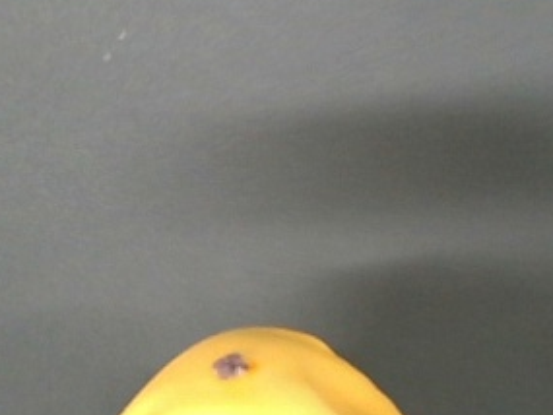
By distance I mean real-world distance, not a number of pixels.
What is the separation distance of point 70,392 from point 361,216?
0.097 meters

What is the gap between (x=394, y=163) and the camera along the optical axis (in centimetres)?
19.5

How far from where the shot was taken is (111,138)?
200mm

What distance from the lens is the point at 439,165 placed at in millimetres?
195

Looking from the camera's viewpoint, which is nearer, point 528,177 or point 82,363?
point 528,177

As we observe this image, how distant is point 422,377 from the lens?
8.16 inches

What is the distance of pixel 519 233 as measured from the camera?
197 mm

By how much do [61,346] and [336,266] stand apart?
0.080m

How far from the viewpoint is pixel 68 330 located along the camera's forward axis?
21.2cm

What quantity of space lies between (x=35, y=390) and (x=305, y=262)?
0.282ft

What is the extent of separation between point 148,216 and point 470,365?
3.83 inches

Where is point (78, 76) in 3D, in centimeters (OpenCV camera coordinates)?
(-5.0, -3.3, 19.7)

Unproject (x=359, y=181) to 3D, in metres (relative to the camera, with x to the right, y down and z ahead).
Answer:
(0.022, -0.007, 0.197)

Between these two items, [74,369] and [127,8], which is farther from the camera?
[74,369]

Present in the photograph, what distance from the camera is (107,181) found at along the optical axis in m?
0.202

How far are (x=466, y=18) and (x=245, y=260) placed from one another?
0.085 meters

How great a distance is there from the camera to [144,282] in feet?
0.680

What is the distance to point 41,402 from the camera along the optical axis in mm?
217

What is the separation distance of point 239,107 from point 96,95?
0.122 ft

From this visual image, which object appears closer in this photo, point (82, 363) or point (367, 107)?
point (367, 107)

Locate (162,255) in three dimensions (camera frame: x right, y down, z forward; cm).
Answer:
(-3.1, 1.3, 20.5)
